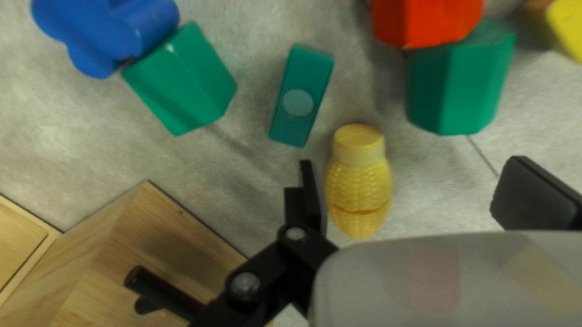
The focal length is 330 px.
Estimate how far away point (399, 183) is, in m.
0.214
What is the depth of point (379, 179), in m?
0.175
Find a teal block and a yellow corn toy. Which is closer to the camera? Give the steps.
Teal block: pixel (180, 80), depth ≈ 14.6 cm
Yellow corn toy: pixel (358, 192), depth ≈ 17.7 cm
Comparison: 14.6 < 17.7
Closer to the camera: teal block
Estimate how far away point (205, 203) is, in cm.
25.4
